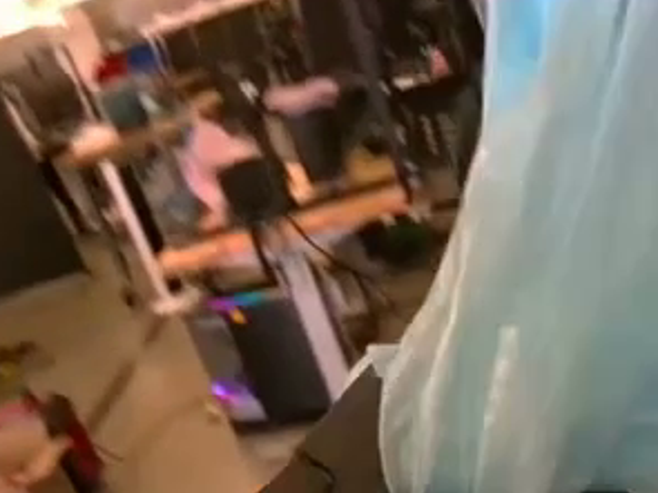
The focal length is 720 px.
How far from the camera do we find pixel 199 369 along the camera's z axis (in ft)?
11.110

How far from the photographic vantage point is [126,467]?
278.7 cm

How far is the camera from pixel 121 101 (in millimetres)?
4480

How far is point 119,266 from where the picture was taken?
497.8 cm

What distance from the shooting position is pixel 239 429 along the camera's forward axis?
2.753m

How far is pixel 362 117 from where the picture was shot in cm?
239.8

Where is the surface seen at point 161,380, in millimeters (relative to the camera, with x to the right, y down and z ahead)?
(-788, 633, 3410)

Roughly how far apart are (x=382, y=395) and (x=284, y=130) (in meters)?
2.244

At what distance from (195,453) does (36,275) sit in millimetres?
2656

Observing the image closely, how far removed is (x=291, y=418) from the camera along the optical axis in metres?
2.651

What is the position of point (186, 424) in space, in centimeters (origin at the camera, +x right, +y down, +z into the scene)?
(-58.3, 73.1, 295.1)

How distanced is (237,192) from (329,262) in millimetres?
409

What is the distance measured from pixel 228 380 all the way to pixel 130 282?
2352mm

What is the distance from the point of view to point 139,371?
11.698 feet

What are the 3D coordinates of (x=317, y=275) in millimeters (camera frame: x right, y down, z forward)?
(-36, 95, 2356)

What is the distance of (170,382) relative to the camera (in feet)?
10.993

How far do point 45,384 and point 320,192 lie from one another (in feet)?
7.509
